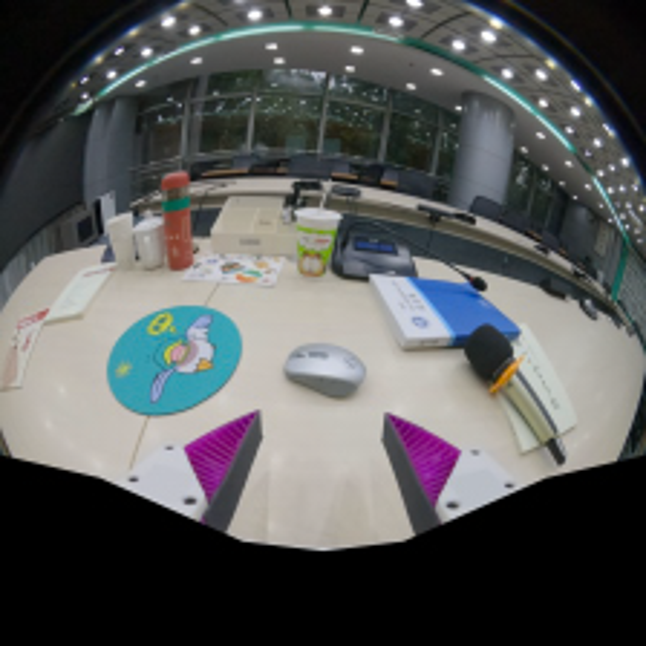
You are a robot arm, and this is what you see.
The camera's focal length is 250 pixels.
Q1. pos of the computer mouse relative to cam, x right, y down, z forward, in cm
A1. (0.4, 5.2, 28.8)

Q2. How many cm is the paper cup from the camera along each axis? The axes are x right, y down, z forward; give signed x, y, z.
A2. (-1.4, -15.2, 45.6)

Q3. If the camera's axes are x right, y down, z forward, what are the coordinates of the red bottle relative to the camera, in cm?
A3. (-31.1, -21.7, 44.0)

